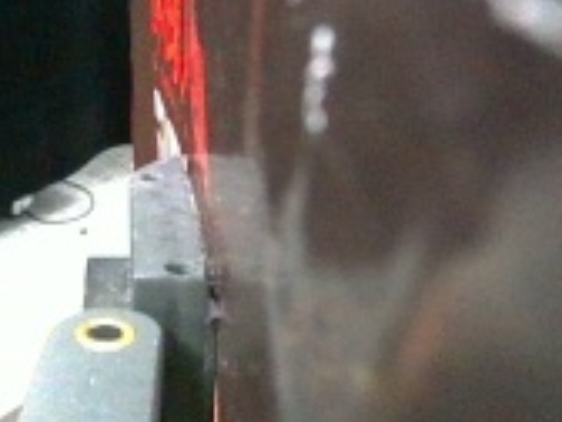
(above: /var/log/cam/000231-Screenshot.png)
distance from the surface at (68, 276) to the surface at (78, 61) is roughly 0.48 metres
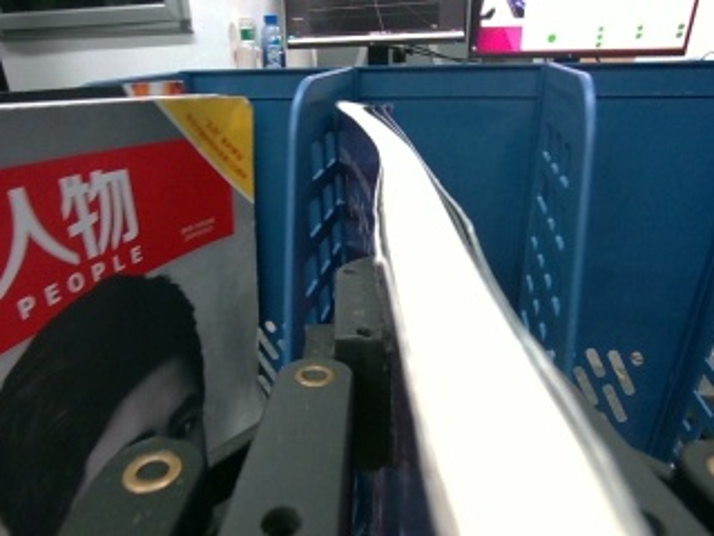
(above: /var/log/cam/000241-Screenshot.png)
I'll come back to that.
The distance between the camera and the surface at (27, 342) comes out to 0.14 metres.
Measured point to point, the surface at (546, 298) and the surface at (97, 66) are 1.56 metres apart.
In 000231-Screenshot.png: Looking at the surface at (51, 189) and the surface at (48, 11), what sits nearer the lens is the surface at (48, 11).
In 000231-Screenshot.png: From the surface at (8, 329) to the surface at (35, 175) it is 0.38 metres.
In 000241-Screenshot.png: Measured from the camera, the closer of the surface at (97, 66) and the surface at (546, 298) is the surface at (546, 298).
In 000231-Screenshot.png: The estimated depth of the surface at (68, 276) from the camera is 1.57 metres.
